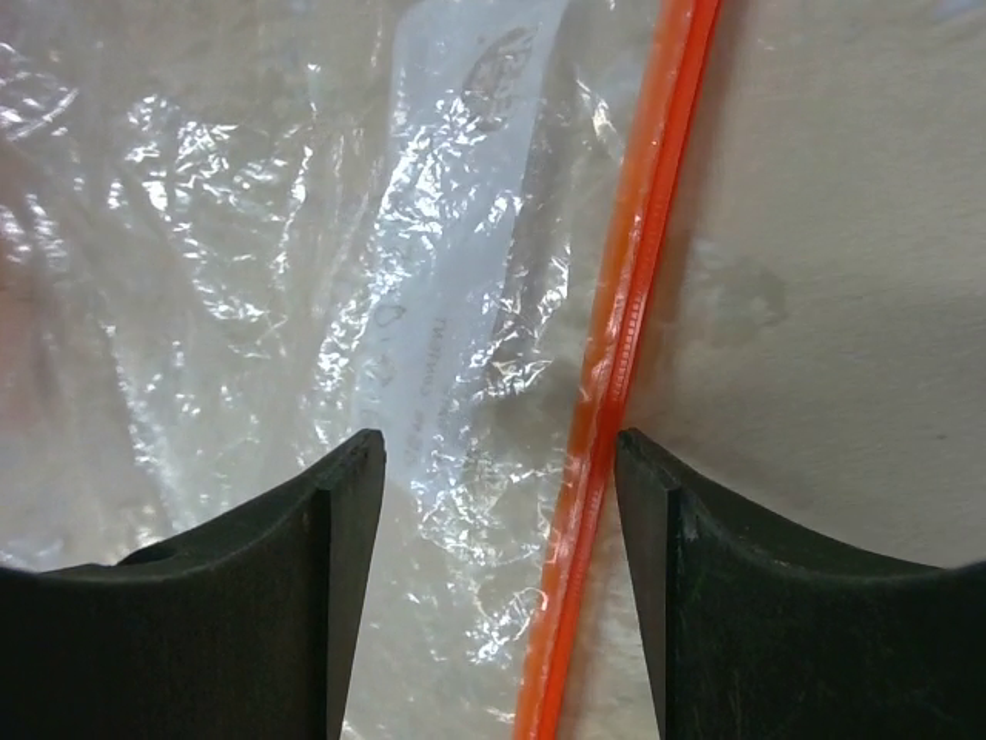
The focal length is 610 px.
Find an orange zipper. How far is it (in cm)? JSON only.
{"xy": [683, 39], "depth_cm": 13.7}
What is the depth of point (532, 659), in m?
0.19
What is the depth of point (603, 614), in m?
0.17
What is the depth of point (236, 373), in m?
0.23
